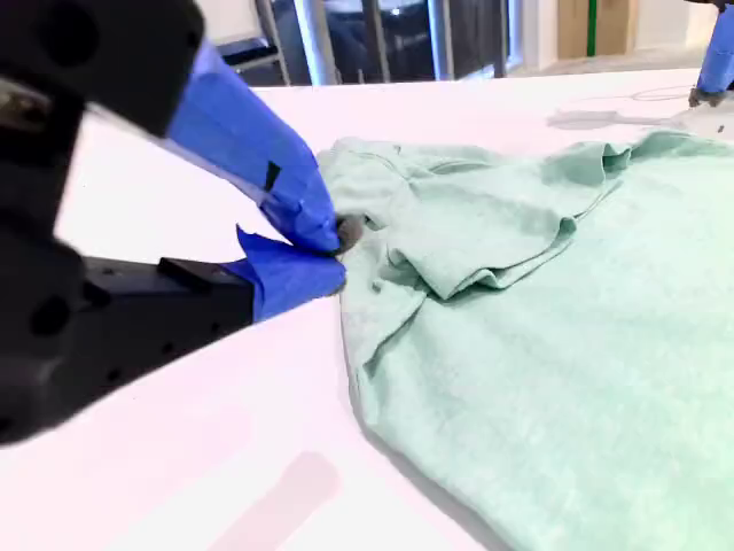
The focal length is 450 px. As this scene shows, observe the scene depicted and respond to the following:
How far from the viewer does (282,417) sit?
0.06 m

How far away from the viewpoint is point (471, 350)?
63 mm

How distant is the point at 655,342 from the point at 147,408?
0.07 meters

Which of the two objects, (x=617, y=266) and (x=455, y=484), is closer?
(x=455, y=484)

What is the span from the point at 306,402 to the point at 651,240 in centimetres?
6.1

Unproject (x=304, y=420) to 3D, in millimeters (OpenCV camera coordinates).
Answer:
(-9, 18, 59)

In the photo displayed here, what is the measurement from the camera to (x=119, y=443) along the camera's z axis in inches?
2.44

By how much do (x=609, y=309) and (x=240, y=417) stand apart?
2.12 inches

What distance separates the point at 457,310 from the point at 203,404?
40 millimetres

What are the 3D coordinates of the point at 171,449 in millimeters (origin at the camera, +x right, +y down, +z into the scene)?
(-26, 22, 60)

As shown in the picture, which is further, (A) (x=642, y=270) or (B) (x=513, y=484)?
(A) (x=642, y=270)

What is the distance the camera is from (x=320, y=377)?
66 mm

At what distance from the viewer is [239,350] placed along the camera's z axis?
0.242 feet

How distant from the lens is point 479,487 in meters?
0.05

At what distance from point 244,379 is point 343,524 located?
0.093 ft

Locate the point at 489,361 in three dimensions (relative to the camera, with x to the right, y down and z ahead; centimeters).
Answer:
(1.6, 1.1, 6.1)

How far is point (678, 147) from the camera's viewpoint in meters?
0.09

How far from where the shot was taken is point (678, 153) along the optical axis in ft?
0.30

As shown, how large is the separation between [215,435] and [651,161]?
97mm

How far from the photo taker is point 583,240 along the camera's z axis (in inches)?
3.06
